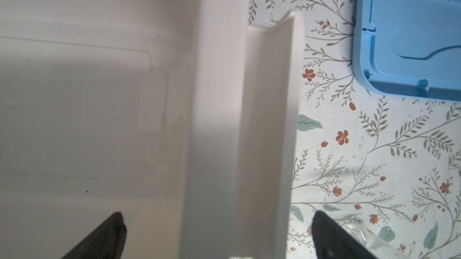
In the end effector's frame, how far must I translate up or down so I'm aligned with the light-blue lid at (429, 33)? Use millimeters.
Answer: Move the gripper 68 mm up.
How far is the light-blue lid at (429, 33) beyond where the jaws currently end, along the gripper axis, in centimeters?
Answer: About 17.7 cm, forward only.
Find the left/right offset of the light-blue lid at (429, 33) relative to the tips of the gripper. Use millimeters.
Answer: Just about 255 mm to the right.
